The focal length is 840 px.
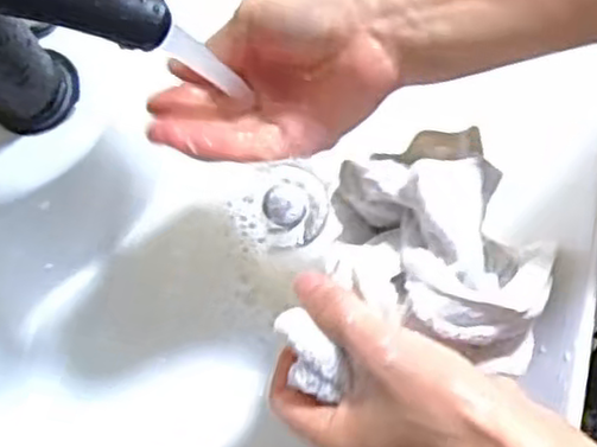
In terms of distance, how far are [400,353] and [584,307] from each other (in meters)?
0.134

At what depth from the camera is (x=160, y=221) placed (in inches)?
22.30

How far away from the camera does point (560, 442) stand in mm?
343

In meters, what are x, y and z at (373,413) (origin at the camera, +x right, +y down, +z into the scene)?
(0.034, 0.085, 0.376)

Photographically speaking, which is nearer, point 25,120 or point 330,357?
point 330,357

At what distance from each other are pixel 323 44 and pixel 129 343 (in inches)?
10.43

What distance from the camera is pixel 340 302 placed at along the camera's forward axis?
15.58 inches

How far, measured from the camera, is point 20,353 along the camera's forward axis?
54.0cm

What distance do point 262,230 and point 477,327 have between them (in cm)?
21.2

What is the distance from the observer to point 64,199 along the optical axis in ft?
1.621

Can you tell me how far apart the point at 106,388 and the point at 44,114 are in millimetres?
187

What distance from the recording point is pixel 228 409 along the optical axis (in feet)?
1.839

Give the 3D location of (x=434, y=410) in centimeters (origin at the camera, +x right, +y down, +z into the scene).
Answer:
(5.9, 8.0, 35.6)

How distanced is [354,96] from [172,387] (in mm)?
257

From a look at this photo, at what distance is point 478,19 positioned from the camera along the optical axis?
1.183ft

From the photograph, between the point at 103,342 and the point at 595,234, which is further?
the point at 103,342

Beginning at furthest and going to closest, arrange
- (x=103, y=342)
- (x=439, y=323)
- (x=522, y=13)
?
(x=103, y=342), (x=439, y=323), (x=522, y=13)

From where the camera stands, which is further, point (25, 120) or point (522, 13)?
point (25, 120)

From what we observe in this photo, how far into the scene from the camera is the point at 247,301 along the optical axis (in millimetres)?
564

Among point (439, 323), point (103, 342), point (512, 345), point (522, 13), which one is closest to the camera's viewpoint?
point (522, 13)

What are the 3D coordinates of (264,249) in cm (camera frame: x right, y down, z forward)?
(-2.3, 1.8, 57.2)

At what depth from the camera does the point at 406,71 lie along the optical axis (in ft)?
1.269

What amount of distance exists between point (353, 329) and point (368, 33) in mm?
136
